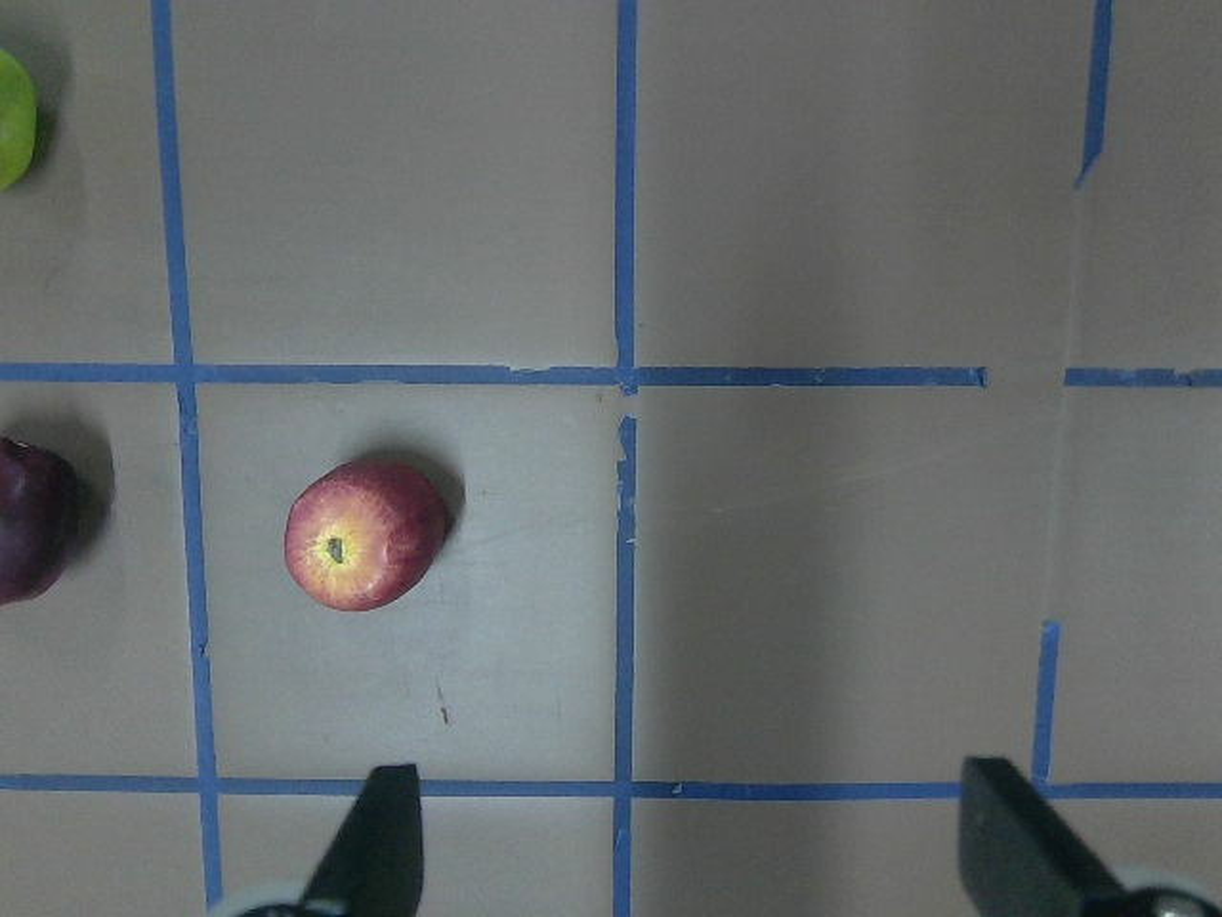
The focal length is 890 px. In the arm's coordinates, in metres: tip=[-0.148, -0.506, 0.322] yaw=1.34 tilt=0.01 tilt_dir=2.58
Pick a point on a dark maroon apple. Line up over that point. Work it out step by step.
Dark maroon apple: at (41, 497)
Going straight down, the gripper lands at: (641, 505)
Offset right in the image ≈ -0.301 m
Offset up in the image ≈ 0.017 m
Image right, in the arm's axes = (cos(yaw), sin(yaw)) = (cos(1.34), sin(1.34)) = (0.229, 0.973)
Image up, in the arm's axes = (-sin(yaw), cos(yaw)) = (-0.973, 0.229)
Move = offset right × image right + offset up × image up = -0.301 × (0.229, 0.973) + 0.017 × (-0.973, 0.229) = (-0.085, -0.289) m
Target = tip + move = (-0.148, -0.506) + (-0.085, -0.289) = (-0.233, -0.795) m
Distance to move = √((-0.085)² + (-0.289)²) = 0.301 m
Lined up before moving (within 0.02 m)? 0.301 ≥ 0.02, so no
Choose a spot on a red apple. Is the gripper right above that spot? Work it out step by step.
Red apple: at (367, 530)
Going straight down, the gripper lands at: (641, 505)
Offset right in the image ≈ -0.132 m
Offset up in the image ≈ 0.001 m
Image right, in the arm's axes = (cos(yaw), sin(yaw)) = (cos(1.34), sin(1.34)) = (0.229, 0.973)
Image up, in the arm's axes = (-sin(yaw), cos(yaw)) = (-0.973, 0.229)
Move = offset right × image right + offset up × image up = -0.132 × (0.229, 0.973) + 0.001 × (-0.973, 0.229) = (-0.031, -0.128) m
Target = tip + move = (-0.148, -0.506) + (-0.031, -0.128) = (-0.179, -0.634) m
Distance to move = √((-0.031)² + (-0.128)²) = 0.132 m
Lined up (within 0.02 m)? 0.132 ≥ 0.02, so no
